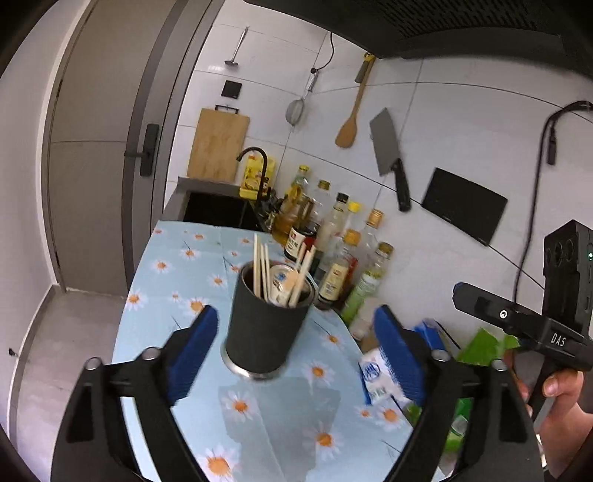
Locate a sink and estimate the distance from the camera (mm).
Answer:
(219, 211), 1129 mm

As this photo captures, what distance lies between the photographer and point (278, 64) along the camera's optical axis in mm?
901

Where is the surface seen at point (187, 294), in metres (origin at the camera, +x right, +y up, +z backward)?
(-0.232, -0.097, -0.436)

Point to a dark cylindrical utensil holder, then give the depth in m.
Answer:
[265, 326], 0.270 m

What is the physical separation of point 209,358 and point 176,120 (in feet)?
3.61

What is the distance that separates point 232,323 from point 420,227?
39.2 centimetres

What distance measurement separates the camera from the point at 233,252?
651 millimetres

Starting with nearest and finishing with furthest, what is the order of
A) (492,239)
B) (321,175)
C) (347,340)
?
(492,239), (347,340), (321,175)

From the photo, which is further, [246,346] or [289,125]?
[289,125]

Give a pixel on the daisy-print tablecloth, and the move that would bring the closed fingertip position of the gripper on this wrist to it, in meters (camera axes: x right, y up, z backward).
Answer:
(185, 282), offset (-0.251, -0.042, -0.336)

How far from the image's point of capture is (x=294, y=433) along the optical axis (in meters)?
0.25

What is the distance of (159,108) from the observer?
834 mm

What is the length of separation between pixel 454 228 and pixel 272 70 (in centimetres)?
112.1

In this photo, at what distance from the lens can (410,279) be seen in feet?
1.42

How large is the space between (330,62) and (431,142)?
76.8cm

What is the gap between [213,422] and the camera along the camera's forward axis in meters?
0.23

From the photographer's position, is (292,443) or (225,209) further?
(225,209)

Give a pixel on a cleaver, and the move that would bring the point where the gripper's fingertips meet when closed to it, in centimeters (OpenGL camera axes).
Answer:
(389, 159), offset (22.0, 24.6, -36.0)

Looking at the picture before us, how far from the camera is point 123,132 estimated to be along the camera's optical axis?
811 mm

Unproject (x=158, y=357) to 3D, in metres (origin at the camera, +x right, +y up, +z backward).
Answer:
(-0.051, -0.040, -0.065)

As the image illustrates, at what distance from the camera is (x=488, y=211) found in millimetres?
280
